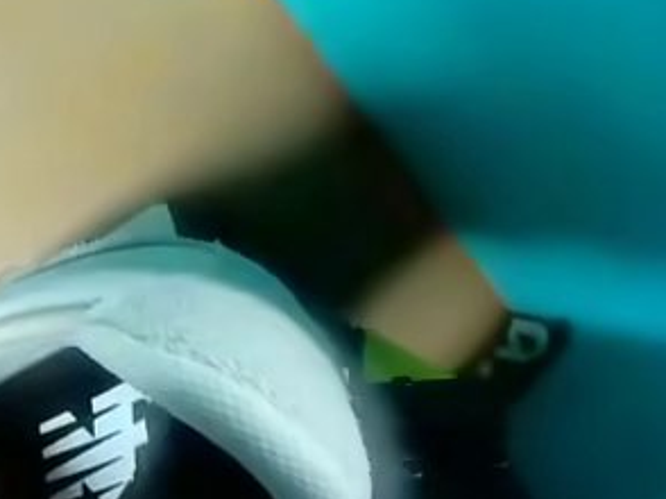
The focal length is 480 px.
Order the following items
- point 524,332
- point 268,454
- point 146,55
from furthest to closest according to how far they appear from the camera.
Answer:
point 524,332
point 146,55
point 268,454

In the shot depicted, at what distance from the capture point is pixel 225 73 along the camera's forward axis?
16.5 centimetres

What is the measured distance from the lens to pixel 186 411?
2.82 inches

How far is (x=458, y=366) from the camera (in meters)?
0.191

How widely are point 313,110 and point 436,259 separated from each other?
0.075 m

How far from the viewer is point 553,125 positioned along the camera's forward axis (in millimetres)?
106

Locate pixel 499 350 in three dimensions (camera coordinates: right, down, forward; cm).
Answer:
(7.0, 4.5, 19.3)

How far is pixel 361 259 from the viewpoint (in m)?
0.179

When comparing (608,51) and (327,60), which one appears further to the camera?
(327,60)

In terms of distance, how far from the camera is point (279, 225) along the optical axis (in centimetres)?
17.1

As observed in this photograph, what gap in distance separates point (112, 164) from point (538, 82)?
138mm

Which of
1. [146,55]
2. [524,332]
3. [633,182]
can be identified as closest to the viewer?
[633,182]

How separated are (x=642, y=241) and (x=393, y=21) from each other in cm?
9.4

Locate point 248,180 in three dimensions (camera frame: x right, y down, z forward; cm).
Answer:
(-3.0, -2.4, 16.8)

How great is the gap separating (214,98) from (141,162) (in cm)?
3.5

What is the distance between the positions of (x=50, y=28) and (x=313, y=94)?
0.108 m

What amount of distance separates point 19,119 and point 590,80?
0.594ft

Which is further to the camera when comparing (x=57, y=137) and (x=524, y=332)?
(x=524, y=332)

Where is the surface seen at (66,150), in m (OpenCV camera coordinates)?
(-0.095, -0.031, 0.150)

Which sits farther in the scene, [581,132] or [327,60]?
[327,60]

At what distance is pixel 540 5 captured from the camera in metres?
0.084

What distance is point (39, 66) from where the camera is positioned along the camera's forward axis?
0.477ft

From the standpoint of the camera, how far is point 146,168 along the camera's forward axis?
6.21 inches
